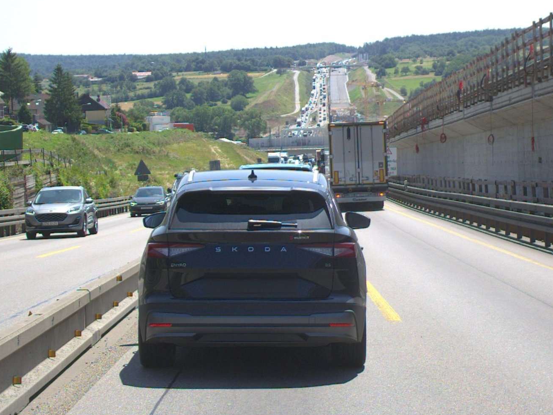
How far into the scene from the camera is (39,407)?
9809mm

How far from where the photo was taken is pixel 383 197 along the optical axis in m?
64.5

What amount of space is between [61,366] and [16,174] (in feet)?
147

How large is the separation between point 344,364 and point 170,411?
80.9 inches

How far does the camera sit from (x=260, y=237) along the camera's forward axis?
10.5 metres

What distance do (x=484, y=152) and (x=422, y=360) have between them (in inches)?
2420

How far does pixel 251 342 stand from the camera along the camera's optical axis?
1062cm

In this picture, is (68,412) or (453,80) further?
(453,80)

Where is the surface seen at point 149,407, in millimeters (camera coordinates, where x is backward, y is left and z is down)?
(-9842, 864, 1346)

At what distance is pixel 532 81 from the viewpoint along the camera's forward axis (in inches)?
1916

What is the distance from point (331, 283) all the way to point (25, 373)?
229 centimetres

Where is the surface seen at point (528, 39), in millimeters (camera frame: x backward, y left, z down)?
(-48646, -8480, -5610)

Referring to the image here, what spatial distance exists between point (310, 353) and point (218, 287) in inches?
34.1

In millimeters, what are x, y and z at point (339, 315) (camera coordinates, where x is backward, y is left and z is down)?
(-10502, -458, 776)

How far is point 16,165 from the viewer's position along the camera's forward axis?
56.8 m

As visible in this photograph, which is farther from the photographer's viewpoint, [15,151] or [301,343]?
[15,151]

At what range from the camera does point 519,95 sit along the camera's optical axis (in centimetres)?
5284

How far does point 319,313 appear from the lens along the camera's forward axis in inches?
414

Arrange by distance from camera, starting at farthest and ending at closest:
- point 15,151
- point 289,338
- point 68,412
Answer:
1. point 15,151
2. point 289,338
3. point 68,412

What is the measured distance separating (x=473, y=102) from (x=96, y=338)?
55902 mm

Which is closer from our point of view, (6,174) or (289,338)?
(289,338)

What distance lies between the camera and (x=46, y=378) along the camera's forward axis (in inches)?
411

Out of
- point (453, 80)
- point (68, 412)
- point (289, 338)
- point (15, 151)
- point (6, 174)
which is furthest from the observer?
point (453, 80)
